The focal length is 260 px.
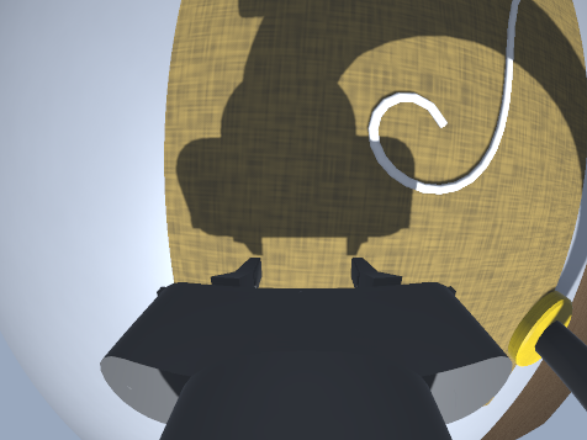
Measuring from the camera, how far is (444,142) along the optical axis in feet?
0.445

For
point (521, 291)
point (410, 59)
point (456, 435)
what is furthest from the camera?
point (456, 435)

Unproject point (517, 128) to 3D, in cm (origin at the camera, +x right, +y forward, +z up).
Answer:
(15.9, 12.8, 6.1)

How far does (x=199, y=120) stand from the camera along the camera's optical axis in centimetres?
14.0

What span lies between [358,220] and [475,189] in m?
0.085

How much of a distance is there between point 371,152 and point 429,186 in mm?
41

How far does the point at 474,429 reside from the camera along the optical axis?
24.7 cm

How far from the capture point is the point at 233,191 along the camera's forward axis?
5.96 inches

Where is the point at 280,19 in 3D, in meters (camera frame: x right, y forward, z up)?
(-0.009, 0.120, 0.117)

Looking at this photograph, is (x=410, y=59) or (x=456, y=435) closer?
(x=410, y=59)

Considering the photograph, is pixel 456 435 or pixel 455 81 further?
pixel 456 435

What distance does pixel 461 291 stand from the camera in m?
0.165

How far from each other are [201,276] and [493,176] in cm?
21.3

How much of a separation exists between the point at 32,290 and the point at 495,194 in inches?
19.16

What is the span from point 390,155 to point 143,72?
0.168 metres

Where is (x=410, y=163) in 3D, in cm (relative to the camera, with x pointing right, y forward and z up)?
(6.9, 14.1, 3.3)

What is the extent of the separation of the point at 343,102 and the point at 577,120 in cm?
22.7

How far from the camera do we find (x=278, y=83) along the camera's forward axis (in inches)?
5.19

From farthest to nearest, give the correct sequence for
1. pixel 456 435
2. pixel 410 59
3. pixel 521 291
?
pixel 456 435 > pixel 521 291 > pixel 410 59

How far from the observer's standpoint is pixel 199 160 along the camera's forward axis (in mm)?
147

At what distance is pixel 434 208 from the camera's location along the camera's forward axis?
0.148 meters

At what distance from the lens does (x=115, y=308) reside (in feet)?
0.624
